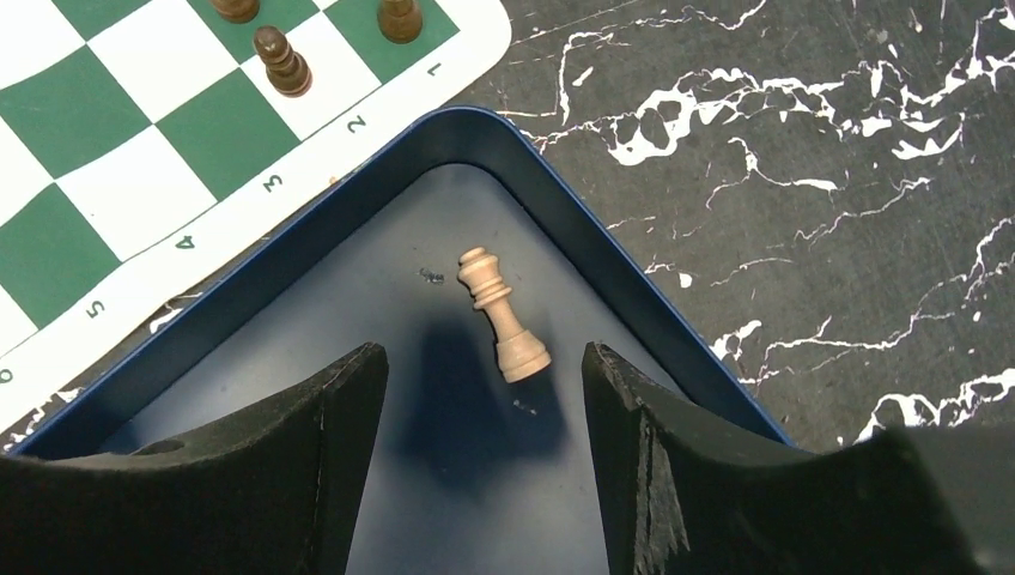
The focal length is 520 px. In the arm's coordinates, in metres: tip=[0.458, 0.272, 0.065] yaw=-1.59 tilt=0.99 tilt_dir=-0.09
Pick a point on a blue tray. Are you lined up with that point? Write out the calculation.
Blue tray: at (480, 506)
Going straight down, the gripper lands at: (472, 353)
Gap right in the image ≈ 0.003 m
Gap up in the image ≈ -0.056 m
Image right, in the arm's axes = (cos(yaw), sin(yaw)) = (cos(-1.59), sin(-1.59)) = (-0.019, -1.000)
Image up, in the arm's axes = (-sin(yaw), cos(yaw)) = (1.000, -0.019)
Move = gap right × image right + gap up × image up = 0.003 × (-0.019, -1.000) + (-0.056) × (1.000, -0.019) = (-0.056, -0.002) m
Goal = tip + move = (0.458, 0.272) + (-0.056, -0.002) = (0.402, 0.270) m
Distance to move = √((-0.056)² + (-0.002)²) = 0.056 m
Lined up (within 0.02 m)? 0.056 ≥ 0.02, so no
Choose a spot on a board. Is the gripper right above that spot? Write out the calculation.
Board: at (166, 158)
Going straight down, the gripper lands at: (472, 353)
Gap right in the image ≈ -0.109 m
Gap up in the image ≈ 0.070 m
Image right, in the arm's axes = (cos(yaw), sin(yaw)) = (cos(-1.59), sin(-1.59)) = (-0.019, -1.000)
Image up, in the arm's axes = (-sin(yaw), cos(yaw)) = (1.000, -0.019)
Move = gap right × image right + gap up × image up = -0.109 × (-0.019, -1.000) + 0.070 × (1.000, -0.019) = (0.072, 0.108) m
Goal = tip + move = (0.458, 0.272) + (0.072, 0.108) = (0.530, 0.380) m
Distance to move = √(0.072² + 0.108²) = 0.130 m
Lined up (within 0.02 m)? 0.130 ≥ 0.02, so no
